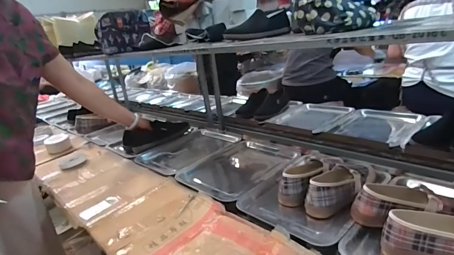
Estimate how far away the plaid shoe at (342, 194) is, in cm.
73.6
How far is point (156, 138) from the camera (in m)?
1.256
